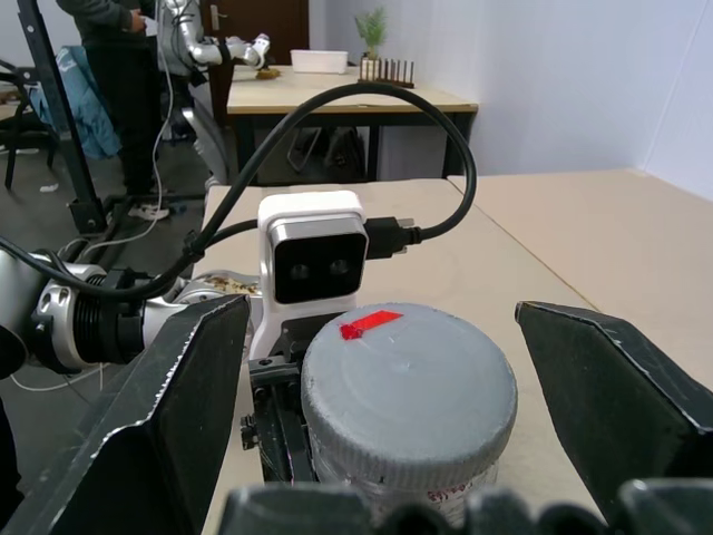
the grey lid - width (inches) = 1.7
